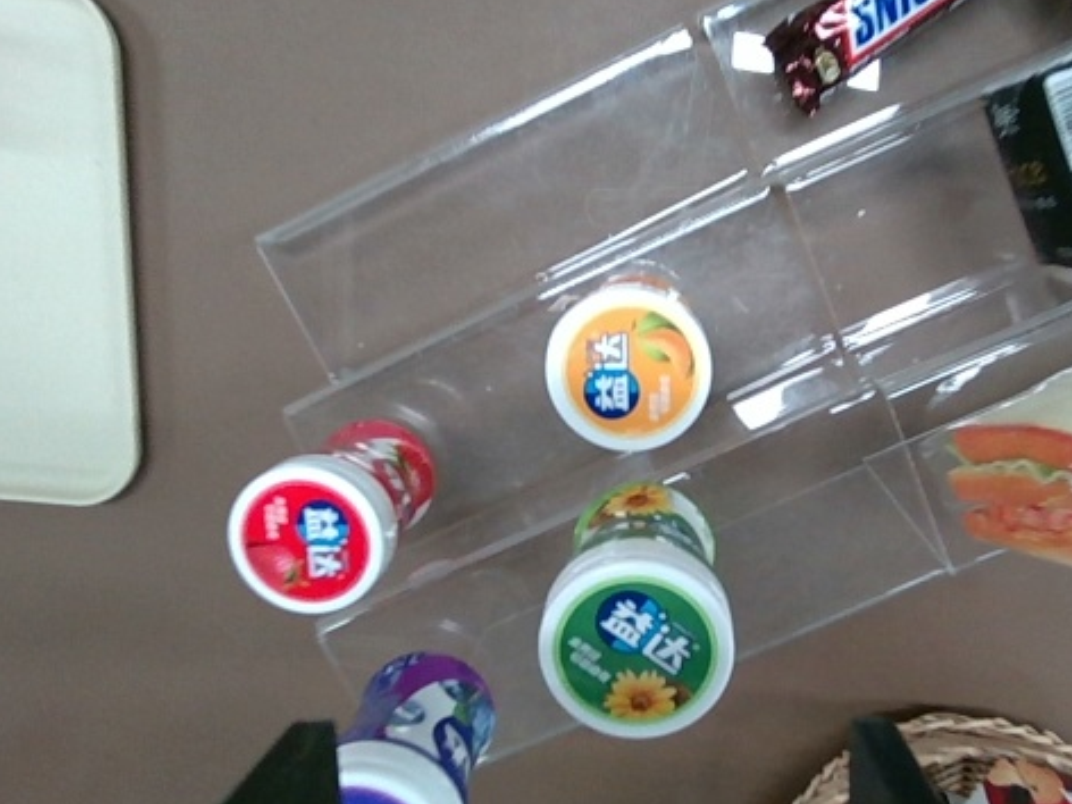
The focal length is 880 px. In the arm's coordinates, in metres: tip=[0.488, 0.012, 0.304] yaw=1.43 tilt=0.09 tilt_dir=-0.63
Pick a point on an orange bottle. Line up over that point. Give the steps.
Orange bottle: pixel (630, 364)
Where the gripper would land: (637, 550)
Gap right in the picture ≈ -0.004 m
Gap up in the picture ≈ 0.045 m
Picture right, in the arm's axes = (cos(yaw), sin(yaw)) = (cos(1.43), sin(1.43)) = (0.140, 0.990)
Picture up, in the arm's axes = (-sin(yaw), cos(yaw)) = (-0.990, 0.140)
Move = gap right × picture right + gap up × picture up = -0.004 × (0.140, 0.990) + 0.045 × (-0.990, 0.140) = (-0.045, 0.002) m
Target = tip + move = (0.488, 0.012) + (-0.045, 0.002) = (0.443, 0.014) m
Length of the move = √((-0.045)² + 0.002²) = 0.045 m
Already lined up (within 0.02 m)? 0.045 ≥ 0.02, so no
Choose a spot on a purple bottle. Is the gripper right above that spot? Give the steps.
Purple bottle: pixel (403, 796)
Where the gripper would land: (637, 550)
Gap right in the picture ≈ -0.071 m
Gap up in the picture ≈ -0.073 m
Picture right, in the arm's axes = (cos(yaw), sin(yaw)) = (cos(1.43), sin(1.43)) = (0.140, 0.990)
Picture up, in the arm's axes = (-sin(yaw), cos(yaw)) = (-0.990, 0.140)
Move = gap right × picture right + gap up × picture up = -0.071 × (0.140, 0.990) + (-0.073) × (-0.990, 0.140) = (0.062, -0.081) m
Target = tip + move = (0.488, 0.012) + (0.062, -0.081) = (0.550, -0.069) m
Length of the move = √(0.062² + (-0.081)²) = 0.102 m
Lined up (within 0.02 m)? 0.102 ≥ 0.02, so no
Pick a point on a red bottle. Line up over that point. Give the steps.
Red bottle: pixel (330, 521)
Where the gripper would land: (637, 550)
Gap right in the picture ≈ -0.110 m
Gap up in the picture ≈ -0.008 m (measured in the arm's xy plane; from this camera angle, the point appears above the landing spot)
Picture right, in the arm's axes = (cos(yaw), sin(yaw)) = (cos(1.43), sin(1.43)) = (0.140, 0.990)
Picture up, in the arm's axes = (-sin(yaw), cos(yaw)) = (-0.990, 0.140)
Move = gap right × picture right + gap up × picture up = -0.110 × (0.140, 0.990) + (-0.008) × (-0.990, 0.140) = (-0.007, -0.110) m
Target = tip + move = (0.488, 0.012) + (-0.007, -0.110) = (0.481, -0.098) m
Length of the move = √((-0.007)² + (-0.110)²) = 0.110 m
Already lined up (within 0.02 m)? 0.110 ≥ 0.02, so no
